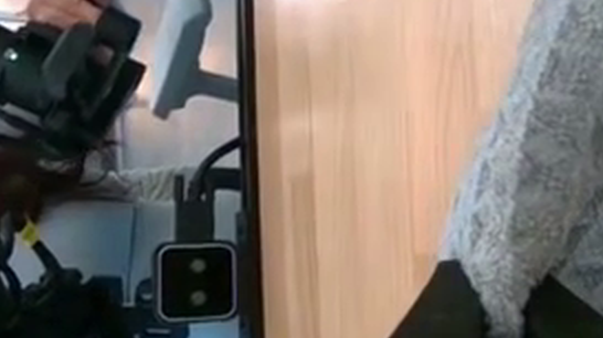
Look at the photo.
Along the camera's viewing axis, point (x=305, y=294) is 36.4 centimeters out.
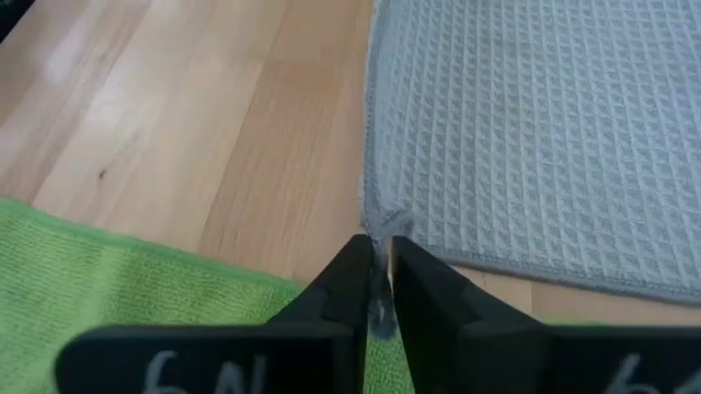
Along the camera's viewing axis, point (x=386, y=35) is 20.0 centimeters out.
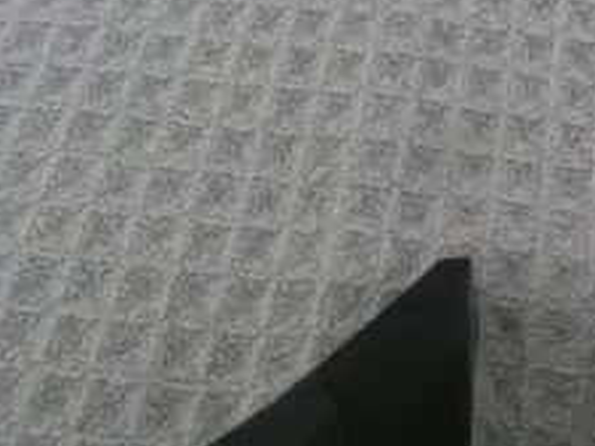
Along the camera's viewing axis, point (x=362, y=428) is 6.7 centimeters out.
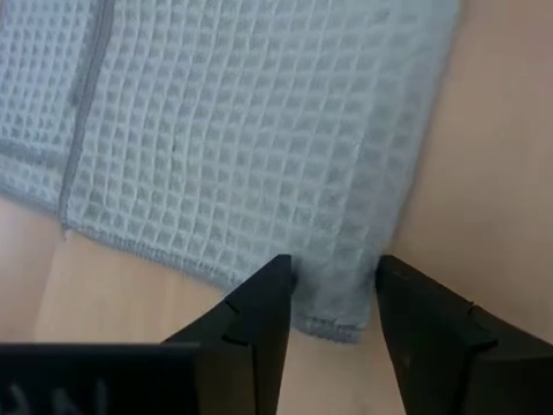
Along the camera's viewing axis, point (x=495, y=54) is 10.6 centimeters out.
